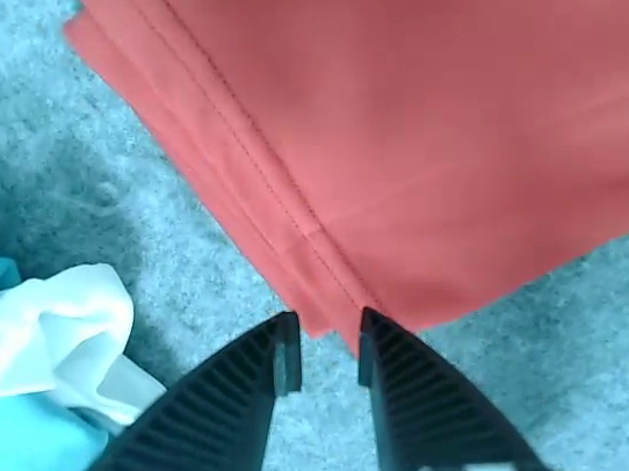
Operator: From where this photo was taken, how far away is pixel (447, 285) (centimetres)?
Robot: About 20cm
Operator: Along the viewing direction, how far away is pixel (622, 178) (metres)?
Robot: About 0.18m
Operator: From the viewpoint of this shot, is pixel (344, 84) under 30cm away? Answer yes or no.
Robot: Yes
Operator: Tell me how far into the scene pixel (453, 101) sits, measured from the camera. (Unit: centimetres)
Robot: About 16cm
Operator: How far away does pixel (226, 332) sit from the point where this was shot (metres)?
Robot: About 0.20m
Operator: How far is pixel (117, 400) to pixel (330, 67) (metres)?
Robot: About 0.13m
